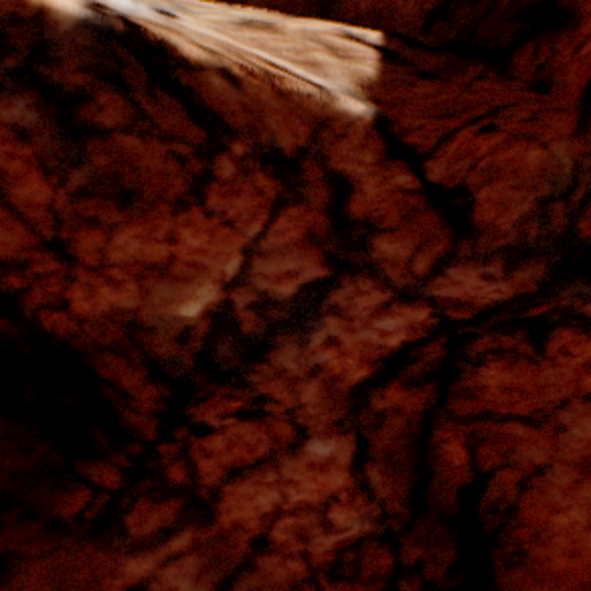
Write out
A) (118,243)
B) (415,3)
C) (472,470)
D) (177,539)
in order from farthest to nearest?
(415,3) > (118,243) > (472,470) > (177,539)

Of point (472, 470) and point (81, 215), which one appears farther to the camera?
point (81, 215)

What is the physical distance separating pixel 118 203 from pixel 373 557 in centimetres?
317

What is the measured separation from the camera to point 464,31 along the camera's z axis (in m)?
7.48

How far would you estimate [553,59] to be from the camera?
21.1 feet

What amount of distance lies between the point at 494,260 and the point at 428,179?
0.91m

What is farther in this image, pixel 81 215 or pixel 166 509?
pixel 81 215

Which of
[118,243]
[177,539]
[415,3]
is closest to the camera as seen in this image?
[177,539]

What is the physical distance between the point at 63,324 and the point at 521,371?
11.3 ft

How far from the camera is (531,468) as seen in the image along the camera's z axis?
462 cm

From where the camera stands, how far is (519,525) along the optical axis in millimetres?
4548

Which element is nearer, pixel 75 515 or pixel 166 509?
pixel 166 509

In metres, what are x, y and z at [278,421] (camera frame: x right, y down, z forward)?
(-0.12, 0.93, 4.63)

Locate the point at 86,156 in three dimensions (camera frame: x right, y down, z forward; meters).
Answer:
(-1.48, -0.94, 5.09)

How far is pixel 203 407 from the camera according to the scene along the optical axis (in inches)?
190

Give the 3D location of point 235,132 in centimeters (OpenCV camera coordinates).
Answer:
(-44, -122, 545)

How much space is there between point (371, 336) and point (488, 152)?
6.37 ft

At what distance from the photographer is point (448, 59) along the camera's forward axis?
6971 millimetres

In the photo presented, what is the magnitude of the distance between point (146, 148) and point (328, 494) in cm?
291

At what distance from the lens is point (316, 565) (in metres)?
4.25

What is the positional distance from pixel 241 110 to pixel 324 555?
3504 millimetres

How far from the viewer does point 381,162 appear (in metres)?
5.69

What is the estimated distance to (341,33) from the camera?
702cm
